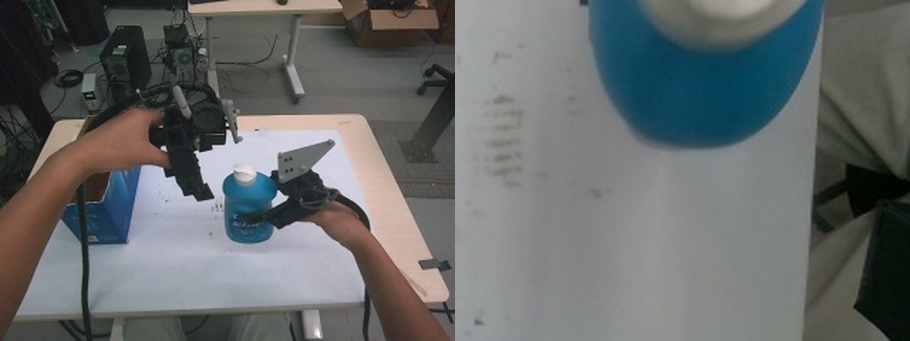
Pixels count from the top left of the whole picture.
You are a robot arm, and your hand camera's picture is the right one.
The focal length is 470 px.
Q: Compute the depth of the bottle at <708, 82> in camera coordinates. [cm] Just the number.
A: 9.3
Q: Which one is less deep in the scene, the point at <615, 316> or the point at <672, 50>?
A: point at <672, 50>
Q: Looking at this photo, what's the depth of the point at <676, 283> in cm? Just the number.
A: 36.4
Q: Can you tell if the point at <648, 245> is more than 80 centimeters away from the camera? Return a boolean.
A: false
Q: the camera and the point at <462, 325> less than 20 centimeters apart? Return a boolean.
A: false
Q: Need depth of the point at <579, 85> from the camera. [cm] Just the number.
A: 35.5
